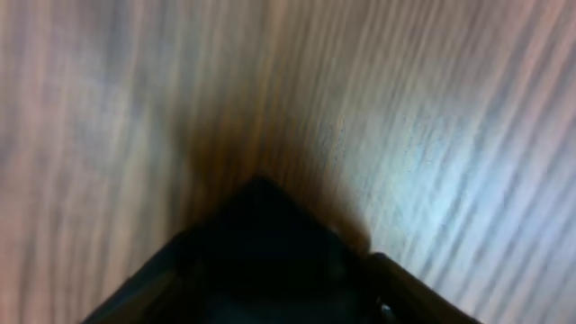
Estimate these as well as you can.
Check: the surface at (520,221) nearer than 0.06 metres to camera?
no
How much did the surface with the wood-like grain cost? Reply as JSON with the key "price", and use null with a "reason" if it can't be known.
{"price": null, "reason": "The photo can't show what the surface cost."}
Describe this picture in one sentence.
A blurry close-up shows a dark, pointed shape at the bottom against a brown surface with streaky, wood-like grain.
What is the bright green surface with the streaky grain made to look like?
It's brown, not green, and looks like wood.
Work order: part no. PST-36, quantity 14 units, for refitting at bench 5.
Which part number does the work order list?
The work order lists part number PST-36.
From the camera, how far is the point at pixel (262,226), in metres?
0.088 metres
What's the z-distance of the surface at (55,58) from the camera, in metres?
0.078 metres
